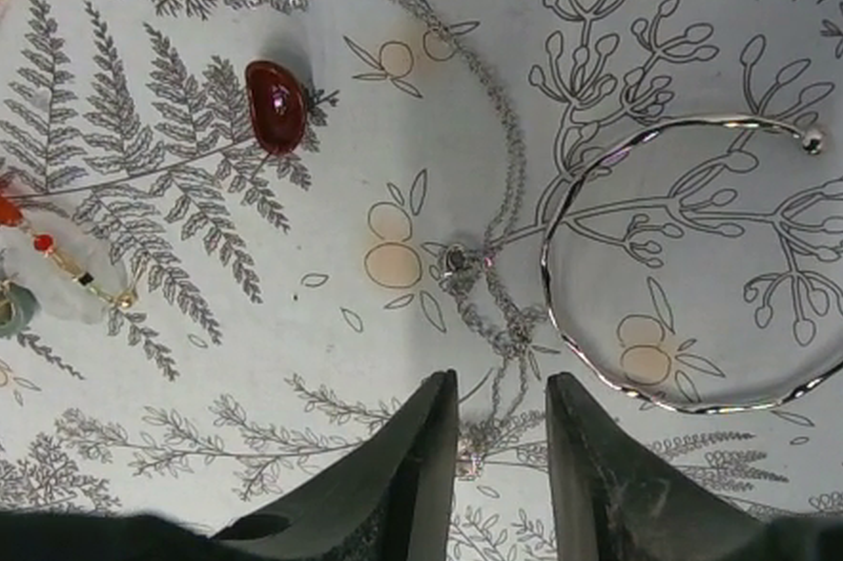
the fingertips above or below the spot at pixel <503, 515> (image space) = above
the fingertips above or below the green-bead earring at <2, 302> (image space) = below
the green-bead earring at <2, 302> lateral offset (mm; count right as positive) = -122
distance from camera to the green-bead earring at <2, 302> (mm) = 179
